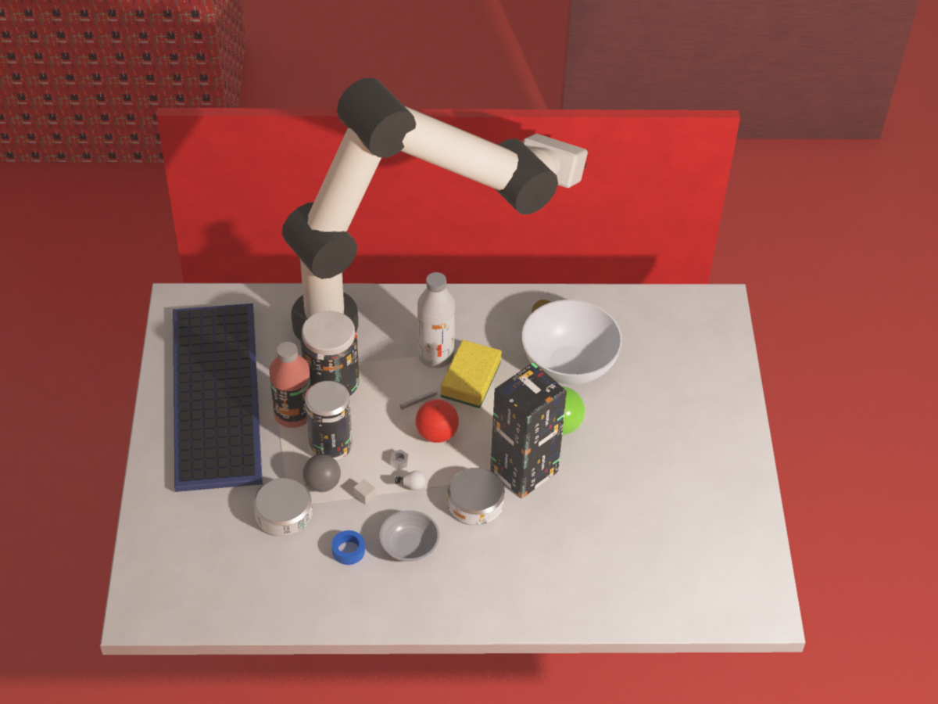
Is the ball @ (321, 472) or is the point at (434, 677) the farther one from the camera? The point at (434, 677)
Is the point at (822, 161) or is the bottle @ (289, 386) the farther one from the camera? The point at (822, 161)
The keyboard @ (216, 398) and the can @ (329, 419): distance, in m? 0.24 metres
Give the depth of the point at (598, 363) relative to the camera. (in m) 2.65 metres
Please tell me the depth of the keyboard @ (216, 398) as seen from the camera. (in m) 2.58 metres
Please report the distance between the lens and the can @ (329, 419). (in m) 2.43 metres
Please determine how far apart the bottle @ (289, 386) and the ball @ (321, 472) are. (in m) 0.14 metres
